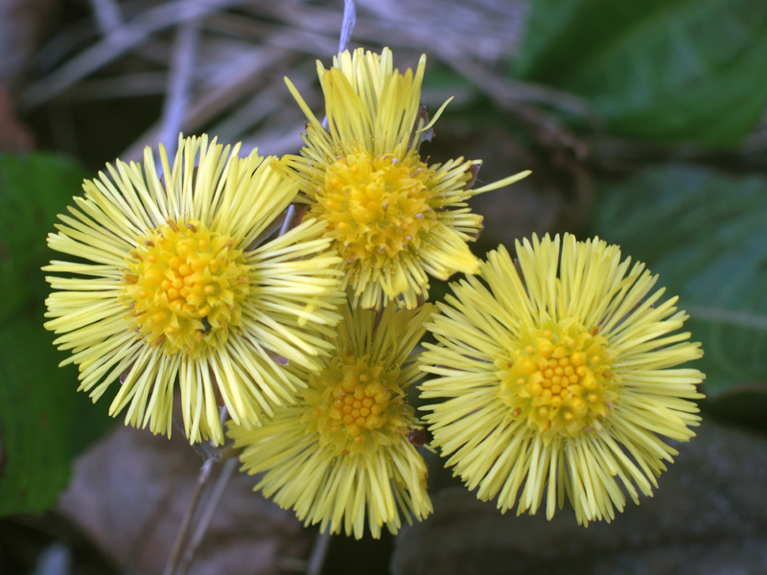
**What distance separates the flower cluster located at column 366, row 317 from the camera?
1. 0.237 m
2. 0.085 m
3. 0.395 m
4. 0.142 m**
2.

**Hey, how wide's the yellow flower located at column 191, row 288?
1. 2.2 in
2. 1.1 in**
2.

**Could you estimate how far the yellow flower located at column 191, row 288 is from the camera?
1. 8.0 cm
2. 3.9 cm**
1.

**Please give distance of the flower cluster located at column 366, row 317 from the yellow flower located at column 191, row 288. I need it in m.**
0.018 m

